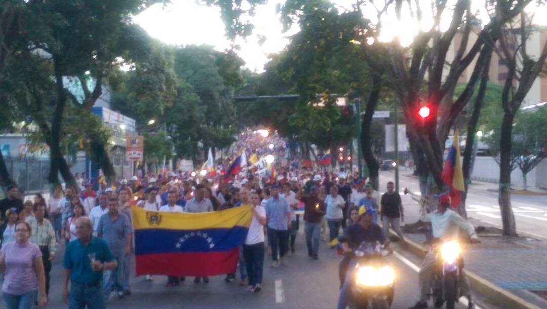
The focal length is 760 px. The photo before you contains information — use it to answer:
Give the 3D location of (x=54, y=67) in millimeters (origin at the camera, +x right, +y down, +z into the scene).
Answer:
(-6627, -2628, 23094)

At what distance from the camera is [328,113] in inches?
960

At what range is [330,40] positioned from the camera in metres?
18.3

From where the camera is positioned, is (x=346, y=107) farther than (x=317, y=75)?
Yes

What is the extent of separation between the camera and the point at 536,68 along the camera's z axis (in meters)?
19.3

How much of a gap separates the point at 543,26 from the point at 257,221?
23.5 m

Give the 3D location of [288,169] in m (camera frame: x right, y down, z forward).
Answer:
(0.83, 0.86, 42.25)

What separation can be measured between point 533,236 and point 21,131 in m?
17.8

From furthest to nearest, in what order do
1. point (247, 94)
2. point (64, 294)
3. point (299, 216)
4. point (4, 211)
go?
point (247, 94) → point (299, 216) → point (4, 211) → point (64, 294)

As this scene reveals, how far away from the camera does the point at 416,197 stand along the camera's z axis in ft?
135

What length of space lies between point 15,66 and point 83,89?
6414 mm

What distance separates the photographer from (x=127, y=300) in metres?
12.0

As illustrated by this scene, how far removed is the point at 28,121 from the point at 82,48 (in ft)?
17.6

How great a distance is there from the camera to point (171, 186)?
17.2 m

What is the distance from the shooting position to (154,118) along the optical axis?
46.8m

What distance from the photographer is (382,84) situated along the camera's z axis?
76.7ft

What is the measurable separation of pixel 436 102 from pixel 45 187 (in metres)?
23.8

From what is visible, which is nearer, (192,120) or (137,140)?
(137,140)

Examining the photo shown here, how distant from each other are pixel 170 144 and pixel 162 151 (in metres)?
2.88

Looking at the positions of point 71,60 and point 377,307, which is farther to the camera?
point 71,60

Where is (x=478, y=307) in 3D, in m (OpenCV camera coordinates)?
(3.07, 2.28, 11.42)

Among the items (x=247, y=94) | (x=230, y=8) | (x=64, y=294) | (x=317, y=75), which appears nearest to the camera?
(x=64, y=294)

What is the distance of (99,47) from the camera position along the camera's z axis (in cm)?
2112
